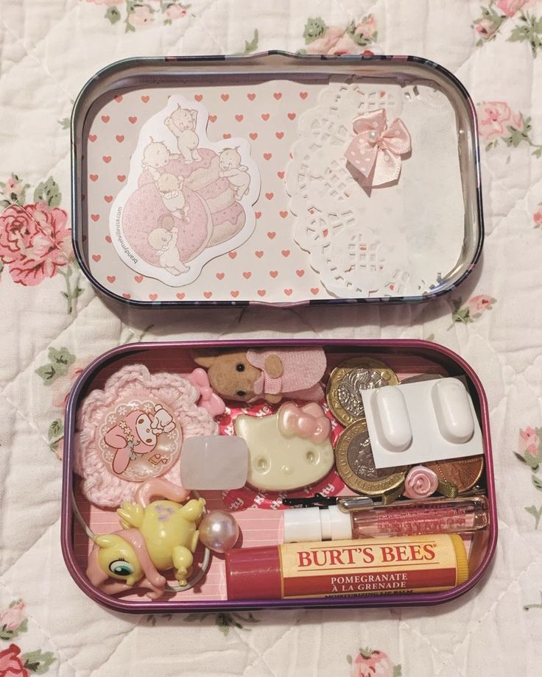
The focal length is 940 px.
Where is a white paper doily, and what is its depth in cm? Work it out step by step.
Location: (385, 214)
Endpoints: (370, 84), (384, 295)
Size in pixels = √((384 - 370)² + (295 - 84)²) = 211 px
True size ≈ 6.5 cm
Distance from the camera = focal length · true size / size in pixels = 940 · 6.5 / 211 = 29.0 cm
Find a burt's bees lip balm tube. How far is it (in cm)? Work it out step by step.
Location: (347, 566)
Endpoints: (226, 575), (467, 562)
Size in pixels = √((467 - 226)² + (575 - 562)²) = 241 px
True size ≈ 6.7 cm
Distance from the camera = focal length · true size / size in pixels = 940 · 6.7 / 241 = 26.1 cm
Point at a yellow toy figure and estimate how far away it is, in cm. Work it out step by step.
Location: (147, 542)
Endpoints: (100, 588), (202, 498)
Size in pixels = √((202 - 100)² + (588 - 498)²) = 136 px
True size ≈ 3.7 cm
Distance from the camera = focal length · true size / size in pixels = 940 · 3.7 / 136 = 25.6 cm
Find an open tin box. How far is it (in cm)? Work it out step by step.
Location: (253, 501)
Endpoints: (65, 495), (489, 448)
Size in pixels = √((489 - 65)² + (495 - 448)²) = 427 px
True size ≈ 12.4 cm
Distance from the camera = focal length · true size / size in pixels = 940 · 12.4 / 427 = 27.3 cm
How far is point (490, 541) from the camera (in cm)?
26.7
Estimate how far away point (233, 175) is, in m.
0.29
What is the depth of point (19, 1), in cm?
29.6
